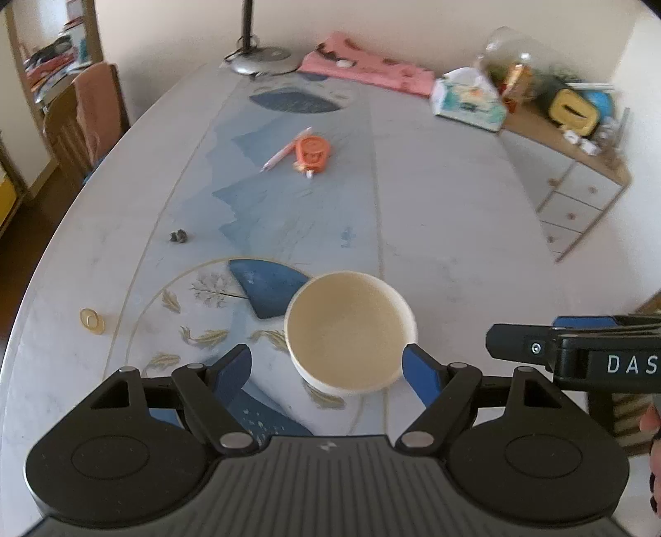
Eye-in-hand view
Depth-wise, of point 248,41 and the bowl near 349,330, the nearer is the bowl near 349,330.
Depth-wise, of point 99,249 and point 104,81, the nearer is point 99,249.
Depth-wise, of point 447,239 and point 379,103, the nearer is point 447,239.
Depth-wise, of point 491,294 and point 227,462, the nearer is point 227,462.
Point 104,81 and point 227,462 are 1201 millimeters apart.
